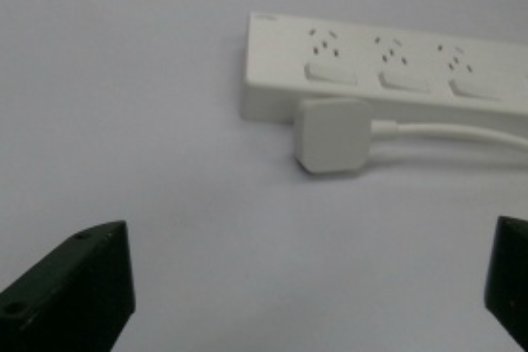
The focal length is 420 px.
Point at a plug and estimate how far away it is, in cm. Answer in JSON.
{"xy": [331, 119], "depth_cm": 20.2}
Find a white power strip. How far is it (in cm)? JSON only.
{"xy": [427, 77], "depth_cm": 25.0}
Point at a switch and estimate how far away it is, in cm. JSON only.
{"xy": [320, 71], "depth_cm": 23.6}
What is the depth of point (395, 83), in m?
0.237
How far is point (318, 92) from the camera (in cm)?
22.9
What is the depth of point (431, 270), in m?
0.188
